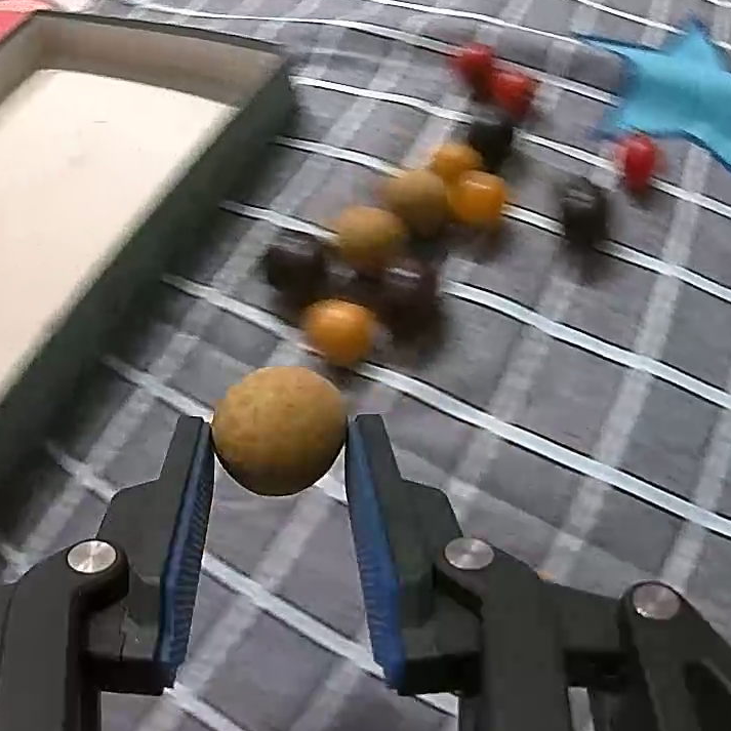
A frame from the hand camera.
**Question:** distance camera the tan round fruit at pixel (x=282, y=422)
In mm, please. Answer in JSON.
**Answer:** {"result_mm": 111}

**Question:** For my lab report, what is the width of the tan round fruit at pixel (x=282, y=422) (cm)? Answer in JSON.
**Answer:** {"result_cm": 2.5}

